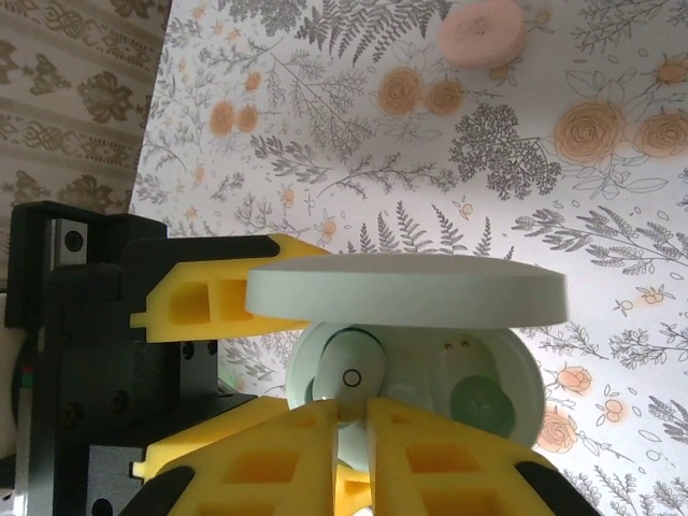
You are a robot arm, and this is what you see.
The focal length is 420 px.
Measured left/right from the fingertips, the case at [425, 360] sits 1.6 cm right.
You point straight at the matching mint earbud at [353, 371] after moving 0.0 cm right and 0.9 cm up.
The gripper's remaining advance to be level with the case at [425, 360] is 0.6 cm.
